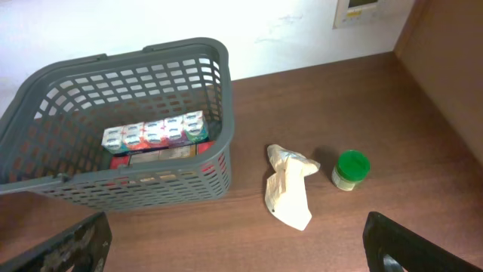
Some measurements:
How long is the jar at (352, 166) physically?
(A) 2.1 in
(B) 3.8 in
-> B
